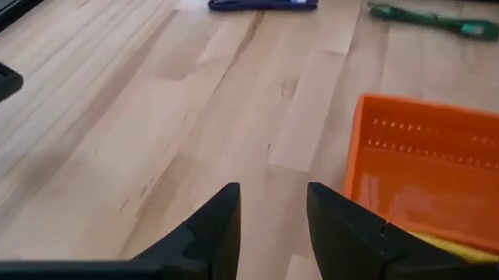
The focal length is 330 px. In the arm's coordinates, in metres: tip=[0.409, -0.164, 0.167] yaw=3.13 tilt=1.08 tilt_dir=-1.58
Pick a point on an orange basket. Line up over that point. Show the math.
Orange basket: at (456, 168)
Where the gripper would land: below the picture
Offset right in the picture: about 0.178 m
Offset up in the picture: about 0.118 m
Picture right, in the arm's axes = (cos(yaw), sin(yaw)) = (cos(3.13), sin(3.13)) = (-1.000, 0.012)
Picture up, in the arm's axes = (-sin(yaw), cos(yaw)) = (-0.012, -1.000)
Move = offset right * picture right + offset up * picture up = 0.178 * (-1.000, 0.012) + 0.118 * (-0.012, -1.000) = (-0.179, -0.116) m
Target = tip + move = (0.409, -0.164) + (-0.179, -0.116) = (0.230, -0.280) m
Distance to move = sqrt((-0.179)^2 + (-0.116)^2) = 0.213 m
Lined up already (within 0.02 m)? 0.213 >= 0.02, so no
